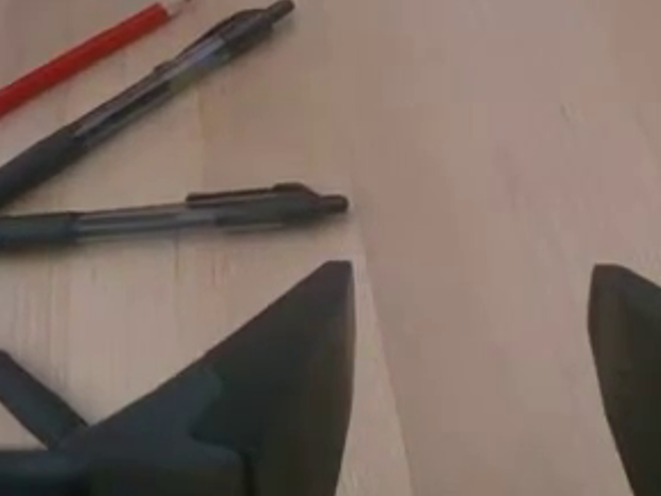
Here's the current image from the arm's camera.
Tell which is farther away: point (499, 357) or point (163, 165). point (163, 165)
I'd like to know the distance between point (552, 321) and point (378, 325). Answer in centimeters. approx. 4.9 cm
What's the range from the camera to point (378, 325) (centimeters)? approx. 21.3 cm
Distance of point (314, 245) from the lens (centimeters)? approx. 22.9 cm
How far into the scene is point (552, 321), counting from the camera (centimeters)? approx. 20.0 cm
Say the depth of point (396, 213). Answer in centimeters. approx. 22.6 cm
depth of point (552, 430)
Answer in centimeters. approx. 18.9 cm
